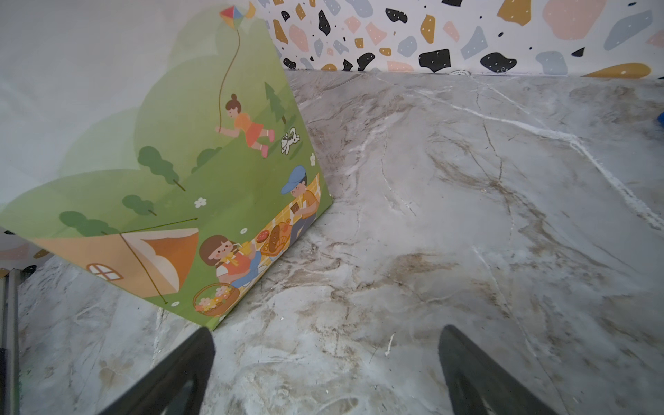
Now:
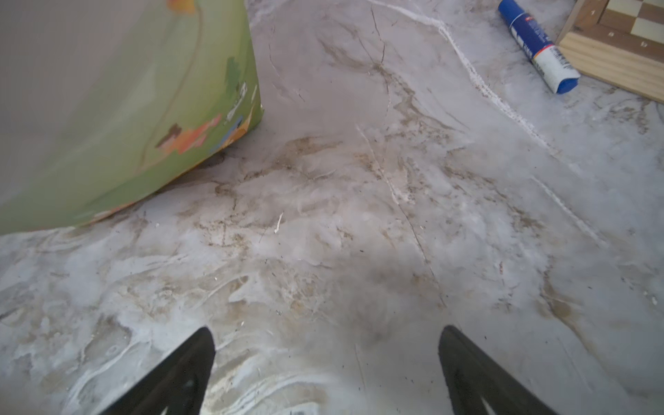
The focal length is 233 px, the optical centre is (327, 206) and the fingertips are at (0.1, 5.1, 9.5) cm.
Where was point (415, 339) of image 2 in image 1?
out of view
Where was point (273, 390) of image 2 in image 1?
out of view
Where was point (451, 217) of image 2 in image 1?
[624, 397]
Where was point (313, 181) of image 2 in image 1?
[426, 305]
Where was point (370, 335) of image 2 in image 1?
out of view
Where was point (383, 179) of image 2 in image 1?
[512, 319]
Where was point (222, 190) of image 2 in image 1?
[337, 295]
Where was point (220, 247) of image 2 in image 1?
[332, 357]
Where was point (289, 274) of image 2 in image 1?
[401, 412]
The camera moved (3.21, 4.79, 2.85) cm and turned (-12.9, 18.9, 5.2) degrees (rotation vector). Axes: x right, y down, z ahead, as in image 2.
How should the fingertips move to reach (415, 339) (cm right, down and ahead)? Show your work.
Match in image 1: out of view, so can't triangulate
Depth by eye ≈ 16.3 cm
Right of the camera ≈ 6.2 cm
Down from the camera ≈ 8.7 cm
Offset = (right, down, depth) − fingertips = (6.2, 8.7, 16.3) − (0.1, 5.1, 9.5) = (6.1, 3.6, 6.8) cm
Between the fingers? no
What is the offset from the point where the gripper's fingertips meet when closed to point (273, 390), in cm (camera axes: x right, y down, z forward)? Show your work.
Match in image 1: out of view, so can't triangulate
Depth by eye ≈ 15.8 cm
Right of the camera ≈ -3.7 cm
Down from the camera ≈ 11.6 cm
Offset = (right, down, depth) − fingertips = (-3.7, 11.6, 15.8) − (0.1, 5.1, 9.5) = (-3.8, 6.5, 6.3) cm
Between the fingers? no
